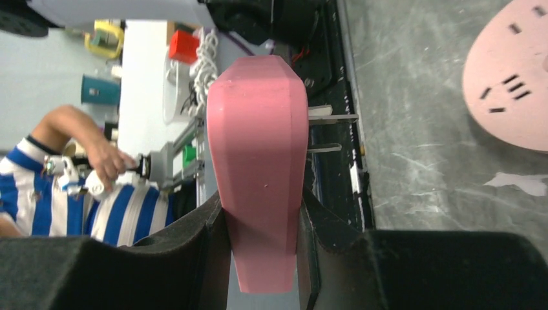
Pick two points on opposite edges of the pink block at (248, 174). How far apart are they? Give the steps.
True span: about 2.9 cm
Edges: (216, 175), (303, 173)
Apparent span = sqrt((303 - 216)^2 + (175 - 173)^2) = 87 px
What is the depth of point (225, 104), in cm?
8.2
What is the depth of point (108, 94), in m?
2.362
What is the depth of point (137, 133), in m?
2.350
